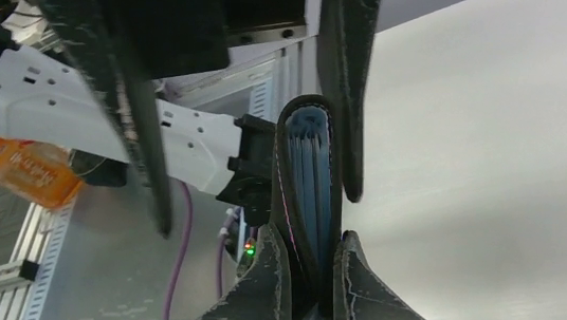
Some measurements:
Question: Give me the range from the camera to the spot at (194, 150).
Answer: Estimated at 415mm.

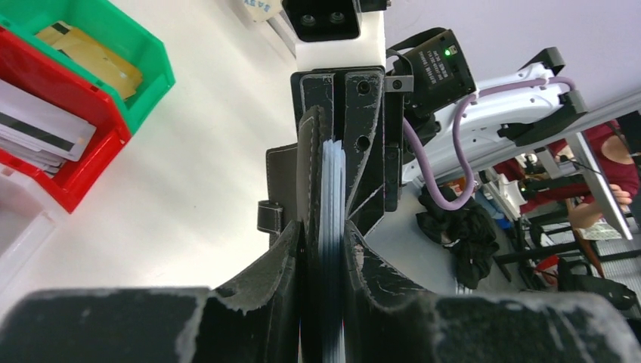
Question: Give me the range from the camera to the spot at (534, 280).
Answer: Estimated at 3916mm.

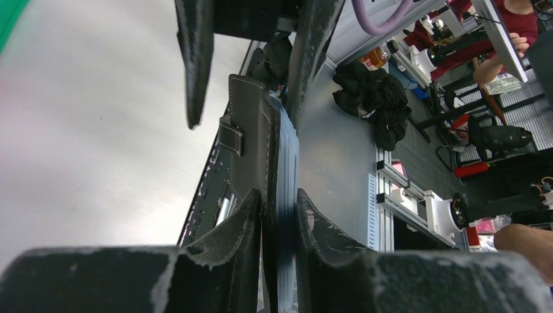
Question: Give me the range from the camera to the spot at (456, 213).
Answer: Estimated at 926mm.

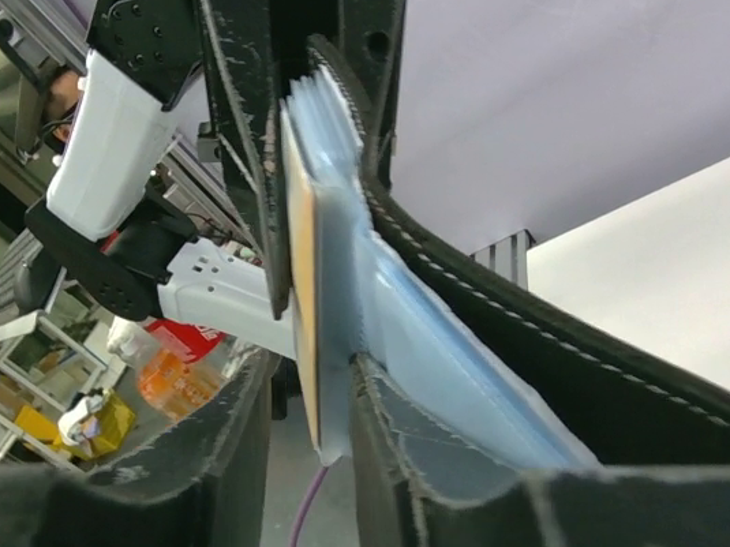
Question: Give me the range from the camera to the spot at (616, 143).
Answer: Estimated at 666mm.

